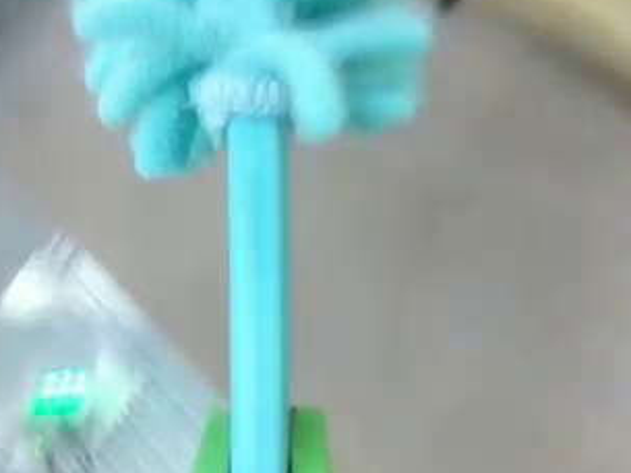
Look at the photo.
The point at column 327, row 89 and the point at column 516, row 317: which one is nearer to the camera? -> the point at column 327, row 89
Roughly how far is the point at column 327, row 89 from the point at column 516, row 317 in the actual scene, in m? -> approx. 0.492 meters
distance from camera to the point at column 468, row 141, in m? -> approx. 0.619 meters
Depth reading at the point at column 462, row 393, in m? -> approx. 0.585 meters
